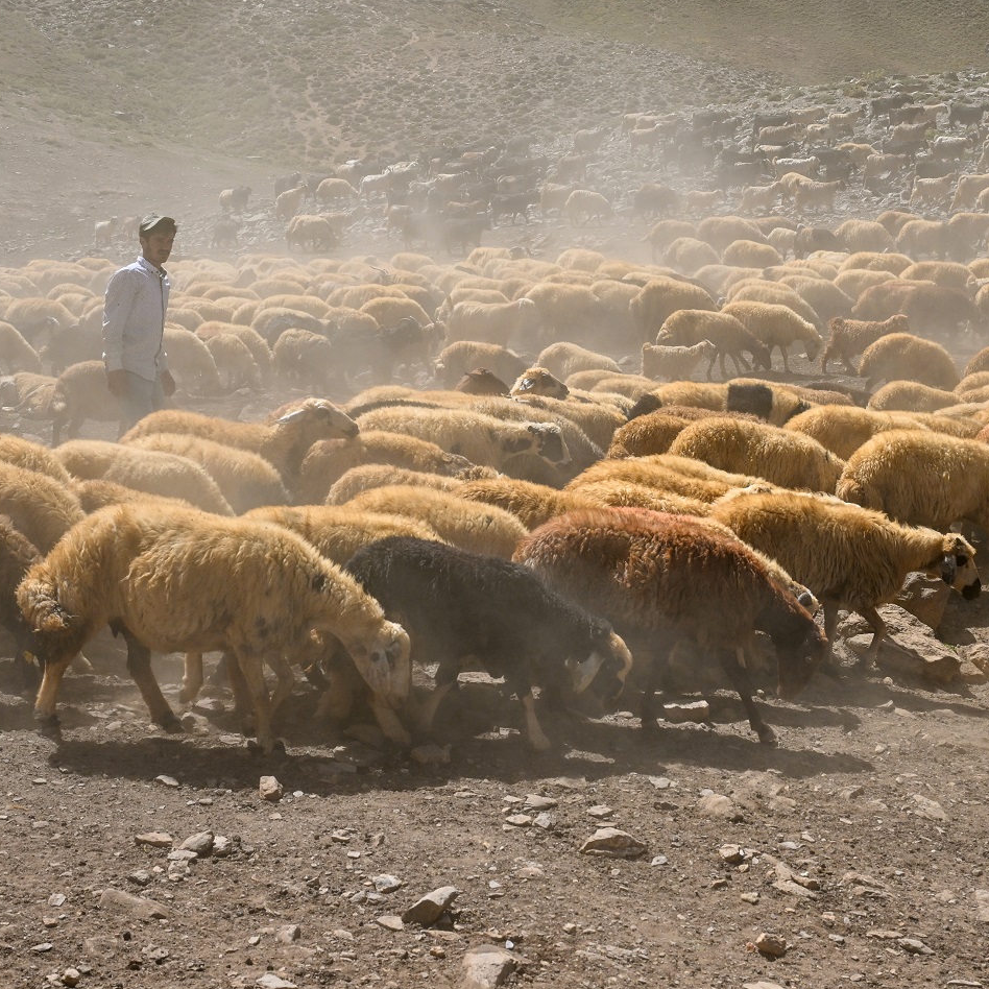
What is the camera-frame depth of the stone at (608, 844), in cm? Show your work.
Opposite edges: (581, 842), (646, 848)
Real size across the line of sight ≈ 28.3 cm
Size in pixels = √((646 − 581)² + (848 − 842)²) = 65 px
Focal length ≈ 1320 px
Depth = focal length × real size ÷ size in pixels = 1320 × 28.3 ÷ 65 = 574.7 cm
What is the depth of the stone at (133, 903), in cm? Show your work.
Opposite edges: (97, 896), (169, 915)
Real size across the line of sight ≈ 28.3 cm
Size in pixels = √((169 − 97)² + (915 − 896)²) = 74 px
Depth = focal length × real size ÷ size in pixels = 1320 × 28.3 ÷ 74 = 504.8 cm
